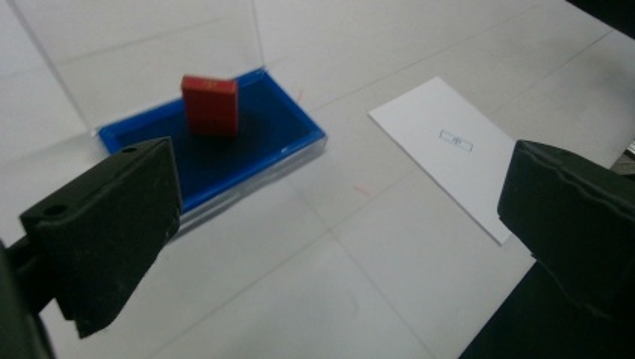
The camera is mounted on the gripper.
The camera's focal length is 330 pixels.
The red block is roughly 3.4 cm across.
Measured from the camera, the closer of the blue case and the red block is the red block.
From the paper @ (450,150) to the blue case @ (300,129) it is 13.3 cm.
